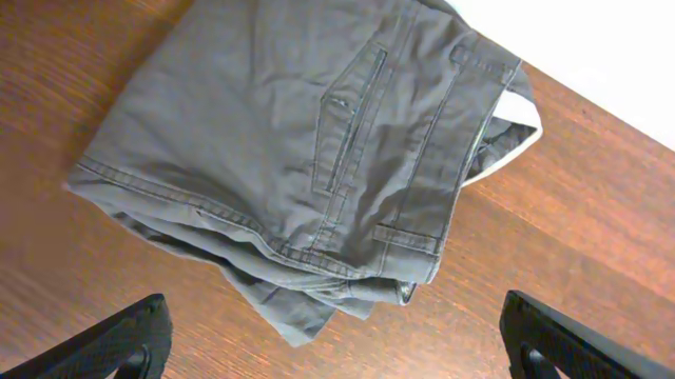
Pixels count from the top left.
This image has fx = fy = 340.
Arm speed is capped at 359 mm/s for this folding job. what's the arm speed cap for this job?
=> 359 mm/s
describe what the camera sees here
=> A folded grey garment with visible seams and a pocket lies on a brown wood-grain surface, with a white area at the top right and two black gripper fingers at the bottom corners.
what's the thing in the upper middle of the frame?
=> a folded grey garment
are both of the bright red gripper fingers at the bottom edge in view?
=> both in view, but they're black, not red
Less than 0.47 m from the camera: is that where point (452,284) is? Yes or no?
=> Yes.
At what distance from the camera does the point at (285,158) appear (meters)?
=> 0.255 m.
